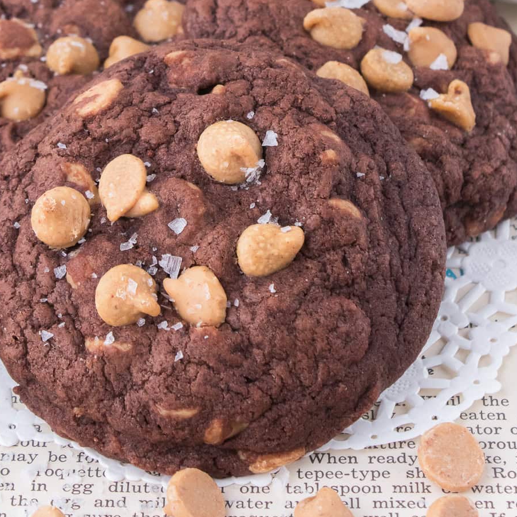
Before I go further, how long is the peanut butter chip at (122, 184)? Reply in plain English.

A ruler laid along the peanut butter chip at (122, 184) would read about 1.3 centimeters.

Quick one: depth of the chocolate cookie at (212, 260)? Reply in plain English.

The camera's distance to the chocolate cookie at (212, 260) comes out to 27.8 centimeters.

what is distance of the peanut butter chip at (122, 184) to the camera
Reply in plain English.

The range from the camera to the peanut butter chip at (122, 184) is 28.5 centimeters.

